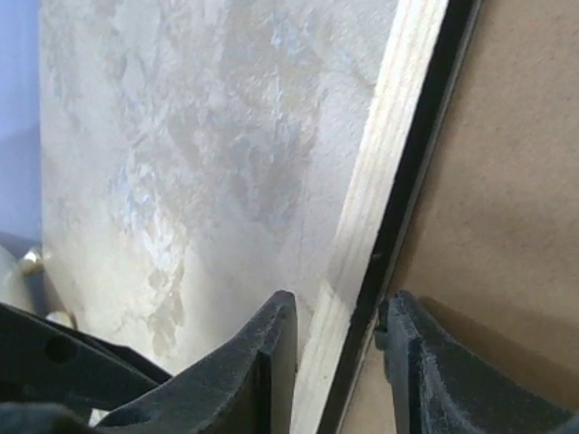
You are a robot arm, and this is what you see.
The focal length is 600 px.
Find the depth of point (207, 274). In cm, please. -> Around 27.3 centimeters.
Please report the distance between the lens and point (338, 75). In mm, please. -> I'd estimate 181 millimeters.
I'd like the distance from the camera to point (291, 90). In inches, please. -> About 8.0 inches.
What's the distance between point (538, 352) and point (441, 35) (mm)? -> Roughly 69 millimeters.
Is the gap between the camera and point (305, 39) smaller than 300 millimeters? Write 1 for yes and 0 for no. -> 1
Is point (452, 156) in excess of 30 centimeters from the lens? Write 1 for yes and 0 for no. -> 0
